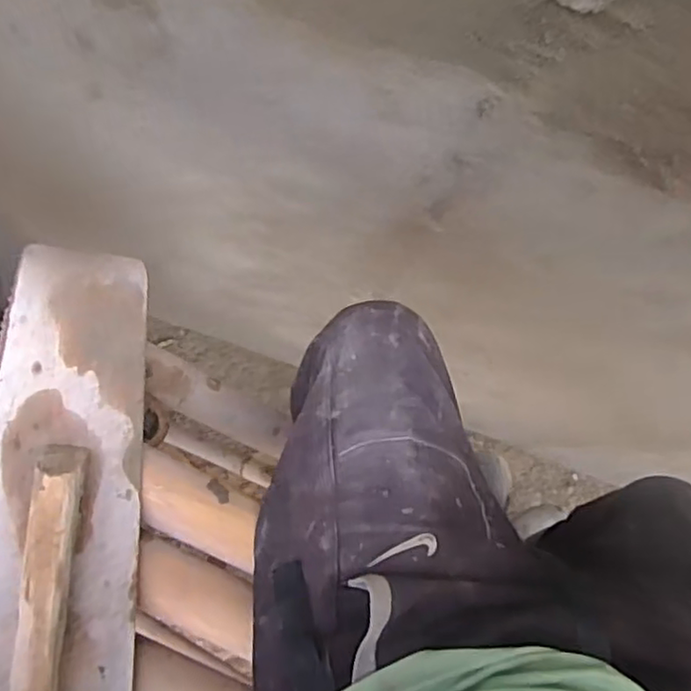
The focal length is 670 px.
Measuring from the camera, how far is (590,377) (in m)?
2.095

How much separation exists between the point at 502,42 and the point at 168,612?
612mm

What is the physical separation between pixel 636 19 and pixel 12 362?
595 millimetres

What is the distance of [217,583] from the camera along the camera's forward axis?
565 millimetres

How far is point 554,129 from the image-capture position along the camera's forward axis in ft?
2.540

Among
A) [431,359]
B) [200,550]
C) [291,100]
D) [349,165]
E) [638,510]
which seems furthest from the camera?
[349,165]

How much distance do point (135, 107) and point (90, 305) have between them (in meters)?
0.639

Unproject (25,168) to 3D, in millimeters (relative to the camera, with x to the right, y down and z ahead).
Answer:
(-684, -375, 1399)

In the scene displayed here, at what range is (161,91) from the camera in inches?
39.86

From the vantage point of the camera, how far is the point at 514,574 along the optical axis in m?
0.529

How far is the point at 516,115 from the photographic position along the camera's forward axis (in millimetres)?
772

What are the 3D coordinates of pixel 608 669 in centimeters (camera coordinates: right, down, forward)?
(17.9, 22.5, 46.2)

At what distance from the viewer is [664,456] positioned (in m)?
2.037

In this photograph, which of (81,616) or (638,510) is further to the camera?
(638,510)

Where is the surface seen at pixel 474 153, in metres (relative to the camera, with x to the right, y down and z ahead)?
(0.156, -0.235, 0.880)

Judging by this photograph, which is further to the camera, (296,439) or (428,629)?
(296,439)

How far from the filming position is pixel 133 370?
22.30 inches

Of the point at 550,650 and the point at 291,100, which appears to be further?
the point at 291,100

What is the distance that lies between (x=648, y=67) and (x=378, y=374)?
374mm

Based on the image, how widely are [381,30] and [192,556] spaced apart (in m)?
0.553

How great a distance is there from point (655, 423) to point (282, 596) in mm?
1745

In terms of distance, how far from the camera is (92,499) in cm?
53.3

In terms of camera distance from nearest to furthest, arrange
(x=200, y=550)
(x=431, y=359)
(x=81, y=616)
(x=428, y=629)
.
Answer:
(x=428, y=629)
(x=81, y=616)
(x=200, y=550)
(x=431, y=359)
